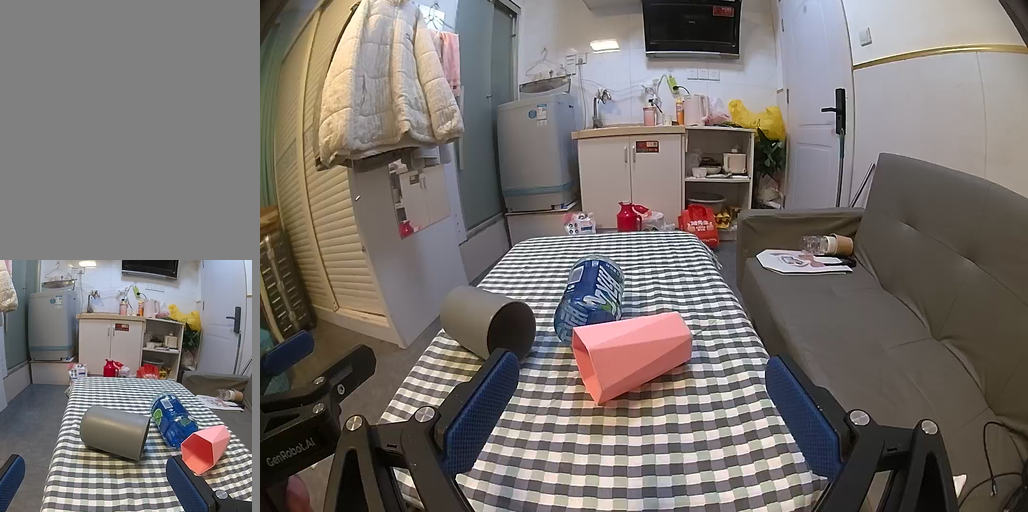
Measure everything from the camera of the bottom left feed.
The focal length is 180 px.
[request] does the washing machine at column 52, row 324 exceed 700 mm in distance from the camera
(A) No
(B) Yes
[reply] B
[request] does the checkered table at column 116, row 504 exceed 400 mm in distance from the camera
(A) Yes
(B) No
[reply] B
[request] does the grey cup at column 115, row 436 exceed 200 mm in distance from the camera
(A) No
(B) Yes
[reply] B
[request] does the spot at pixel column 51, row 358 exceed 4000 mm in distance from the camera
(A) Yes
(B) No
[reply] B
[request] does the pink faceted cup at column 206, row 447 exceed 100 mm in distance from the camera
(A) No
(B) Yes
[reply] B
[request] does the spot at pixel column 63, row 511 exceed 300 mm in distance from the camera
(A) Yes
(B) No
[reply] B
